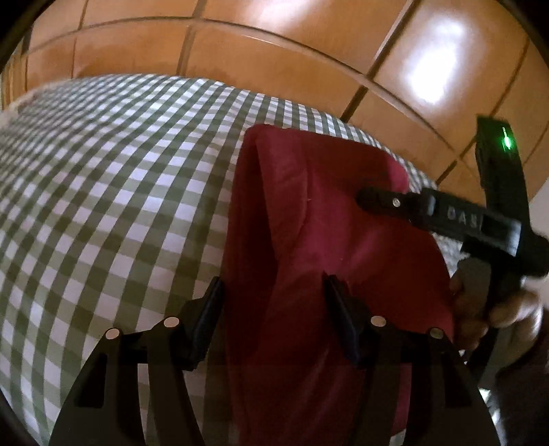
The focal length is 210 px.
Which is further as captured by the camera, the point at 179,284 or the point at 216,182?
the point at 216,182

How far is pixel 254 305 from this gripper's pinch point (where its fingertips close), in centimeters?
3.2

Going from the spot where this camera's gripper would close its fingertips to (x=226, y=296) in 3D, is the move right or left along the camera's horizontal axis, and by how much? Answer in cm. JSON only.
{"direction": "left", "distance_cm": 2.5}

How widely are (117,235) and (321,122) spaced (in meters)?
0.343

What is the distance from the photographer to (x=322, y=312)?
9.8 centimetres

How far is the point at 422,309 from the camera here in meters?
0.112

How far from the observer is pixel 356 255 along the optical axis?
0.129m

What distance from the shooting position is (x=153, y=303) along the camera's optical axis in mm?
103

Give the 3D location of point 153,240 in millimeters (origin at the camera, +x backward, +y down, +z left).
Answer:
(-127, 7, 81)

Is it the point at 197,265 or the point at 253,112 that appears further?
the point at 253,112

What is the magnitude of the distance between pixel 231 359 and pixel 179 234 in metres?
0.090

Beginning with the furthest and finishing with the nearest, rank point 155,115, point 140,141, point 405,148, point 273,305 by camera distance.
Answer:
point 405,148
point 155,115
point 140,141
point 273,305

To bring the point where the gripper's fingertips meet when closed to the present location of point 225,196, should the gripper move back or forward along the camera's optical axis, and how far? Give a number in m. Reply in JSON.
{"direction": "forward", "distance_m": 0.042}

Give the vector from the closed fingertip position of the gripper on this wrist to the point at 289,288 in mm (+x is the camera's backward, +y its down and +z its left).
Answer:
(30, -6, -8)

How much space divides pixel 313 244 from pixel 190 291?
7.8 cm

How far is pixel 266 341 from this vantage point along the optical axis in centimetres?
9.0

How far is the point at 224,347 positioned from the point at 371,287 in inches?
3.85

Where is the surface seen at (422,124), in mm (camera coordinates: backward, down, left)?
(-369, -257, -358)

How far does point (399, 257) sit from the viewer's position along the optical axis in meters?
0.137

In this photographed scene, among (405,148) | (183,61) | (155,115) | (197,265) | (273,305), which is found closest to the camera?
(273,305)

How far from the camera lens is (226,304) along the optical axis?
0.337ft

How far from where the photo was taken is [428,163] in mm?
454

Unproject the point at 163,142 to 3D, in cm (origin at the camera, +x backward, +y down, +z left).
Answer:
(-19.0, -9.4, 11.9)

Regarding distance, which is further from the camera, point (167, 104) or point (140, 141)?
point (167, 104)

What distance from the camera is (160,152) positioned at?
0.588 feet

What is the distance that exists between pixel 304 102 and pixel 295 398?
0.444m

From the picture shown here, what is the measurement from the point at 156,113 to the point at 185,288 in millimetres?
241
